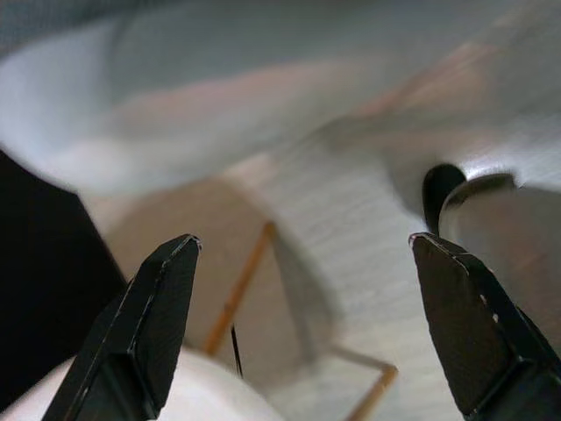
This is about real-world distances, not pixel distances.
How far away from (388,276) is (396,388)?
8.33 inches

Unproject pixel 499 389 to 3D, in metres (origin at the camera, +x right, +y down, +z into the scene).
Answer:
(0.042, 0.036, 0.070)

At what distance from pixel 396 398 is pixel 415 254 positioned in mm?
645

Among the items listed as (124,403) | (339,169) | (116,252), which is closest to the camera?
(124,403)

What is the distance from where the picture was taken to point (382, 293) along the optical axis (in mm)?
626

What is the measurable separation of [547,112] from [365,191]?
0.27 meters

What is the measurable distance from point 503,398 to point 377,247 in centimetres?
55.5

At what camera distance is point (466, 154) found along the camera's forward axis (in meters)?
0.54

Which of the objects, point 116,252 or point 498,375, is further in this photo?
point 116,252

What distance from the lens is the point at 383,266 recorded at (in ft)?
2.02

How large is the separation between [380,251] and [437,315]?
1.751ft

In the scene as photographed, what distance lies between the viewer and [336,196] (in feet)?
1.96

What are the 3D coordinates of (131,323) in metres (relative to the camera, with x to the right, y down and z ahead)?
(-0.030, 0.023, 0.070)

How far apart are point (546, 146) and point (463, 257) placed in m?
0.55

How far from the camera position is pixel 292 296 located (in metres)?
0.66

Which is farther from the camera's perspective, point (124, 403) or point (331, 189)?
point (331, 189)

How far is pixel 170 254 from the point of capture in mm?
89

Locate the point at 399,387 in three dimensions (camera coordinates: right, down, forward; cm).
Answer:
(20.9, 32.3, 64.0)

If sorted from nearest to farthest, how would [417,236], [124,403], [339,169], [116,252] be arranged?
[124,403] → [417,236] → [339,169] → [116,252]

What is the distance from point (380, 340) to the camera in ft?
2.11

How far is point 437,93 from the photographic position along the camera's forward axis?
1.693 ft

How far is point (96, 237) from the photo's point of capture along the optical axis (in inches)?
32.05

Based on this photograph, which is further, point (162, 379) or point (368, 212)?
point (368, 212)
